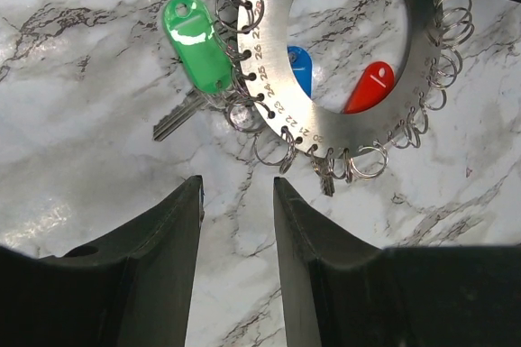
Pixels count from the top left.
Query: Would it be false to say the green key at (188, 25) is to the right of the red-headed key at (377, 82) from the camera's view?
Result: Yes.
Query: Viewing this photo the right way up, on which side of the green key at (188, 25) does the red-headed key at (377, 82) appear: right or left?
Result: Right.
